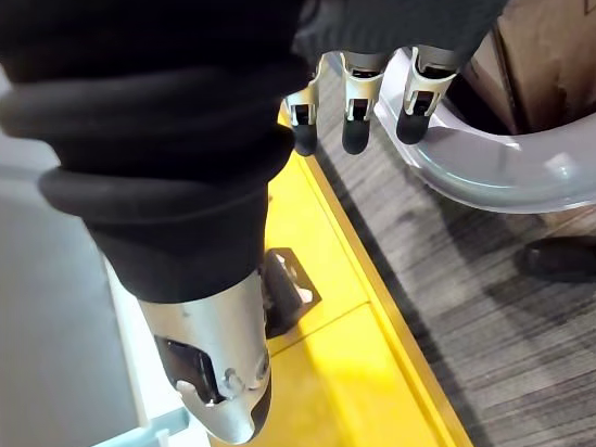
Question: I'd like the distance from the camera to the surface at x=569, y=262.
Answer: Approximately 478 mm.

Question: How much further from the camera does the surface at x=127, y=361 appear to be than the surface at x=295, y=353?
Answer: Approximately 466 mm.

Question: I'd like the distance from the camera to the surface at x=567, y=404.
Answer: Approximately 482 mm.

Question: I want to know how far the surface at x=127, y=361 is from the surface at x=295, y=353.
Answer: Approximately 709 mm.

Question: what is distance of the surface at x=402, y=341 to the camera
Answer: Approximately 444 mm.

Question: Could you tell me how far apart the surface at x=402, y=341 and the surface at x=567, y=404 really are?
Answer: Approximately 290 mm.

